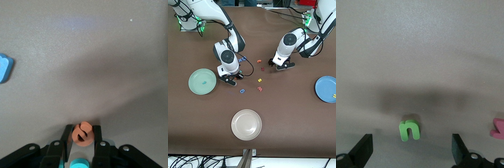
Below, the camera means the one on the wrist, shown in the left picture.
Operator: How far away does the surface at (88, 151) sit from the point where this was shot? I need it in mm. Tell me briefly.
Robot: The surface at (88, 151) has a depth from the camera of 163 mm.
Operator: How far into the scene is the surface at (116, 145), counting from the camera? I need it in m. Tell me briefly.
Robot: In this image, the depth of the surface at (116, 145) is roughly 0.160 m.
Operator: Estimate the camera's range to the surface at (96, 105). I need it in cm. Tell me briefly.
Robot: Along the camera's viewing axis, the surface at (96, 105) is 15.2 cm out.
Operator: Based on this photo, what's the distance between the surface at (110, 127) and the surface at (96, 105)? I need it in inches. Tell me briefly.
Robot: Between the surface at (110, 127) and the surface at (96, 105), the distance is 1.3 in.
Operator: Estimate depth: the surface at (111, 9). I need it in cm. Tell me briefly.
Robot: The camera is separated from the surface at (111, 9) by 13.4 cm.
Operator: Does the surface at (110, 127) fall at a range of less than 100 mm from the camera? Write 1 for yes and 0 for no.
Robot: 0
